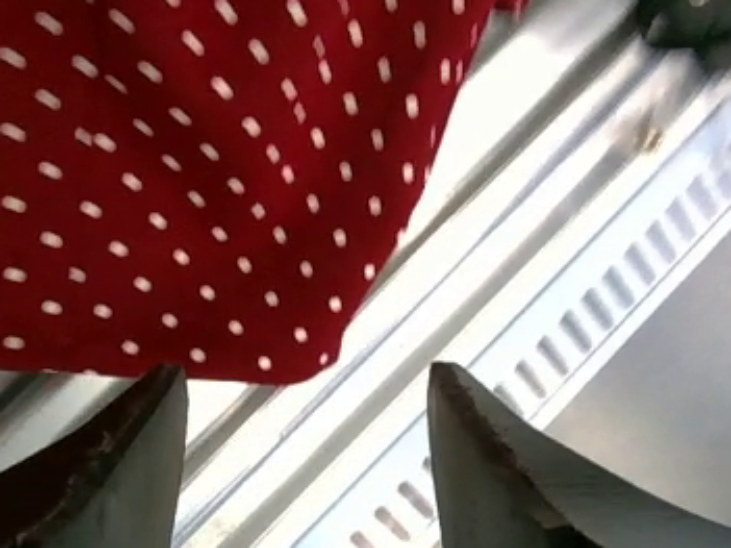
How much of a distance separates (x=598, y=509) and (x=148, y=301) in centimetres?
16.6

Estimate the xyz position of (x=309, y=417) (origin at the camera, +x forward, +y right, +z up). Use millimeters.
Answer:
(254, -18, -44)

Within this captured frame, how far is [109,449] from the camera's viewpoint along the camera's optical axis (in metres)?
0.100

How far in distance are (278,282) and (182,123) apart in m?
0.054

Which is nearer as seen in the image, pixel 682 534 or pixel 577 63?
pixel 682 534

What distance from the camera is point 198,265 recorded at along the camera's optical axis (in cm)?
23.0

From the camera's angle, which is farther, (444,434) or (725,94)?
(725,94)

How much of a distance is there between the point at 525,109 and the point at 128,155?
5.09 inches

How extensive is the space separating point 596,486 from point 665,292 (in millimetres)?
227

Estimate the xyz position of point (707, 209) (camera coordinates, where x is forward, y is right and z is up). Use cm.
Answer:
(30.4, 12.2, 2.4)

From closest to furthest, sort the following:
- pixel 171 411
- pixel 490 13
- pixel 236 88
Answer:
pixel 171 411
pixel 236 88
pixel 490 13

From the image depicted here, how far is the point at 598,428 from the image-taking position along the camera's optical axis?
0.299 meters

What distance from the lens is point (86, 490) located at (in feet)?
0.286

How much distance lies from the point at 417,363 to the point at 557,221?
0.222 feet

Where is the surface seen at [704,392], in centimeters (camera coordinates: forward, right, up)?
(32.0, 12.9, -4.5)

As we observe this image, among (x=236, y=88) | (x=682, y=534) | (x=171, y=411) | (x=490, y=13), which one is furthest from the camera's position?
(x=490, y=13)

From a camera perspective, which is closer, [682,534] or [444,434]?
[682,534]

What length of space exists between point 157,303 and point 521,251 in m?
0.121

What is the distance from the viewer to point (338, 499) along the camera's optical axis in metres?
0.262

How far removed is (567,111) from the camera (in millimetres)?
275

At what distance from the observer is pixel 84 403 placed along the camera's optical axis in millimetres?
226

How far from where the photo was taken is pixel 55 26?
0.200m

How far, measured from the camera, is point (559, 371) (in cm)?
28.9
